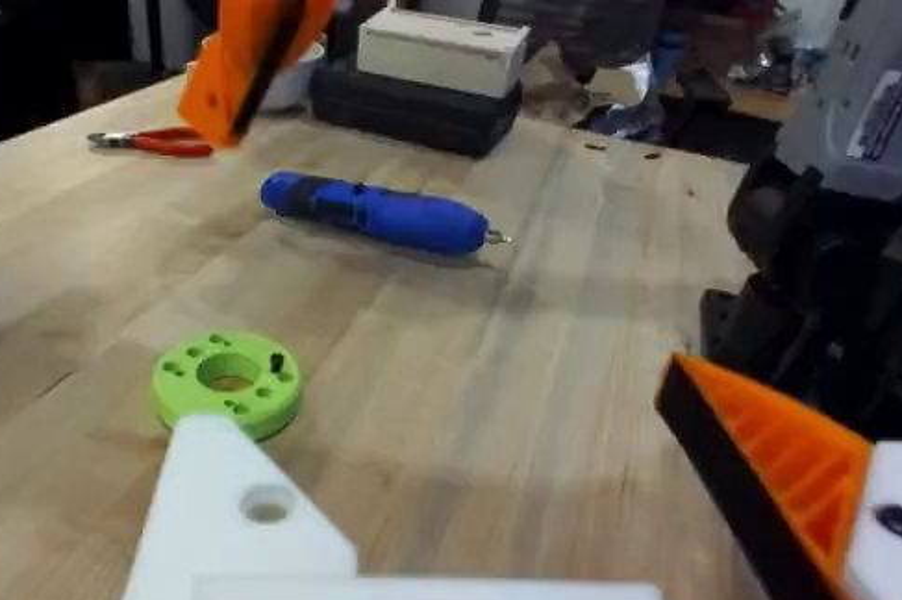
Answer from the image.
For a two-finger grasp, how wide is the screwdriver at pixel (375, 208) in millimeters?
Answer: Approximately 44 millimeters.
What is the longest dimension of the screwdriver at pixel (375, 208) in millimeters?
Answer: Approximately 209 millimeters.
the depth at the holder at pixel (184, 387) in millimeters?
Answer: Approximately 392 millimeters.
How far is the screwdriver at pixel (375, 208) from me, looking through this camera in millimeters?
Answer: Approximately 580 millimeters.
